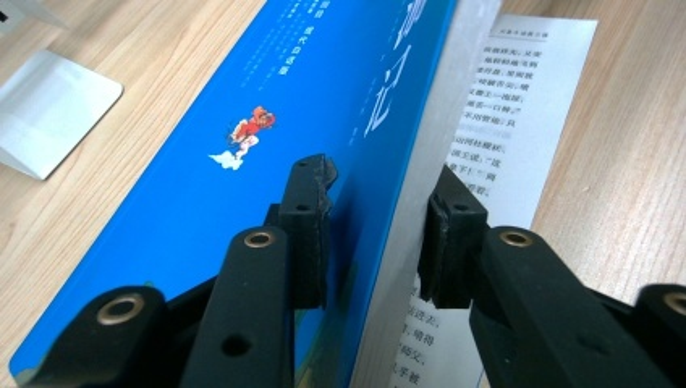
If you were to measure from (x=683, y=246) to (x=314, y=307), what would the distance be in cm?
13.7

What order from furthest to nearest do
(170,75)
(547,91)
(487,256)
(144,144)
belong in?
(170,75), (144,144), (547,91), (487,256)

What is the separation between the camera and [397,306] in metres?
0.078

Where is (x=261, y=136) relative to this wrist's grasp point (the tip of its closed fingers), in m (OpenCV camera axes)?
(-0.047, -0.028, 0.046)

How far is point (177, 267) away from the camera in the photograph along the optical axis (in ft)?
0.468

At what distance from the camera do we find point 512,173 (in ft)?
0.506

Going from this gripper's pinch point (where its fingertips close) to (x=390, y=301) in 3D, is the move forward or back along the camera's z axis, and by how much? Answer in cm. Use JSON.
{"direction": "back", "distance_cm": 3.4}

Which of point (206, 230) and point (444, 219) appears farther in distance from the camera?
point (206, 230)

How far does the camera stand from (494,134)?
6.47 inches

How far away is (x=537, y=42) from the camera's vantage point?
179 mm

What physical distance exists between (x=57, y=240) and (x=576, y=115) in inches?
11.34

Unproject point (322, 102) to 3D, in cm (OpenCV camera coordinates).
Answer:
(-0.9, -4.1, 15.5)

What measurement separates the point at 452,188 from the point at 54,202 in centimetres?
25.1

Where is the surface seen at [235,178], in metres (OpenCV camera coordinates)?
(-0.046, -0.007, 0.150)

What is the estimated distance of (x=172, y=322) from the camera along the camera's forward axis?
6.5cm

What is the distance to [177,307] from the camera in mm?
67

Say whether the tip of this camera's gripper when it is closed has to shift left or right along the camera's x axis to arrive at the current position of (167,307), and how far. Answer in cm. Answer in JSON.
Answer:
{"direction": "left", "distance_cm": 4.2}

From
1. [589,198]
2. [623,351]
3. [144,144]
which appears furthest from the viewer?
[144,144]

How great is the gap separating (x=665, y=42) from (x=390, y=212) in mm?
177

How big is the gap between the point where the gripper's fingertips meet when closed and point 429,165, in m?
0.032

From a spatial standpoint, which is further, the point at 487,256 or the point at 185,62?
the point at 185,62

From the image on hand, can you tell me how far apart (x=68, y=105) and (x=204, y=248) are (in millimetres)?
210

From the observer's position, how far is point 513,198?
0.491 ft

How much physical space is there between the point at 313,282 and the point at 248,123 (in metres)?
0.104

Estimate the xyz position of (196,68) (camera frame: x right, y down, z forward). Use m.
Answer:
(-0.102, -0.087, 0.243)

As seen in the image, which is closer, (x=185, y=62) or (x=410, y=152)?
(x=410, y=152)

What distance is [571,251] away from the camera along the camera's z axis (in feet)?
0.444
